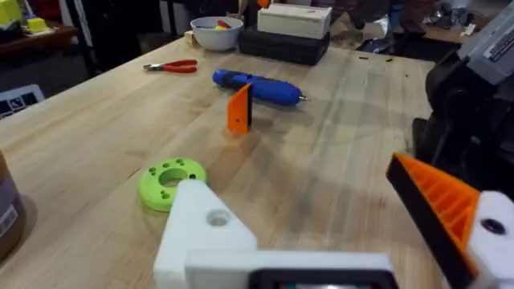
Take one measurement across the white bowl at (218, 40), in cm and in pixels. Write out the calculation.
Real span ~ 12.5 cm
Edge pixels: (193, 34), (238, 34)
Span in pixels = 238 - 193 = 45 px
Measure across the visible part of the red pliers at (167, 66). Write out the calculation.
Real span ~ 12.9 cm
Edge pixels: (144, 66), (195, 66)
Span in pixels = 195 - 144 = 51 px
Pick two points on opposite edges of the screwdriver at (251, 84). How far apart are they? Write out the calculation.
Real span ~ 21.7 cm
Edge pixels: (213, 75), (307, 99)
Span in pixels = sqrt((307 - 213)**2 + (99 - 75)**2) = 97 px
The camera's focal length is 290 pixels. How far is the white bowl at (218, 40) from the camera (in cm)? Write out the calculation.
Distance from the camera = focal length * real span / span in pixels = 290 * 12.5 / 45 = 80.6 cm
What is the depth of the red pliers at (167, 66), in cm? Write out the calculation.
Distance from the camera = focal length * real span / span in pixels = 290 * 12.9 / 51 = 73.4 cm
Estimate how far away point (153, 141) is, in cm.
49.1
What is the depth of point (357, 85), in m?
0.692
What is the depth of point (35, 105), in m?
0.582
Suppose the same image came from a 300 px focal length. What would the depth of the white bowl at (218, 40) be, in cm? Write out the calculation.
Distance from the camera = focal length * real span / span in pixels = 300 * 12.5 / 45 = 83.3 cm
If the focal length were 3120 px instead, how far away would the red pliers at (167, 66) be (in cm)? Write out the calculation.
Distance from the camera = focal length * real span / span in pixels = 3120 * 12.9 / 51 = 789.2 cm
